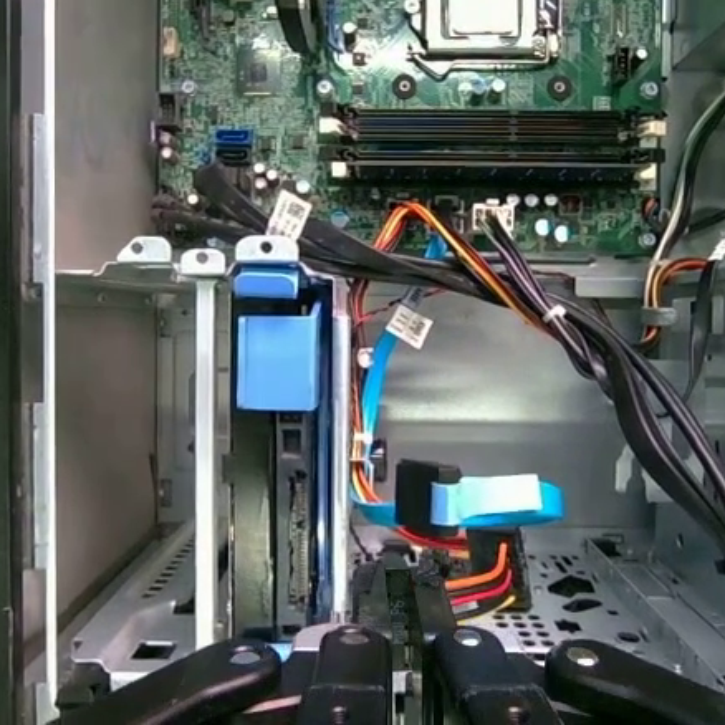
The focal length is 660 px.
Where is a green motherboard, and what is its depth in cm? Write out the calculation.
Location: (232, 75)
Opposite edges: (161, 89), (661, 92)
Span in pixels = √((661 − 161)² + (92 − 89)²) = 500 px
Real span ≈ 24.4 cm
Distance from the camera = focal length × real span ÷ span in pixels = 660 × 24.4 ÷ 500 = 32.2 cm
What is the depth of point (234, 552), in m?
0.19
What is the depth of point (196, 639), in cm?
18.7
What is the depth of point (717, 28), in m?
0.28
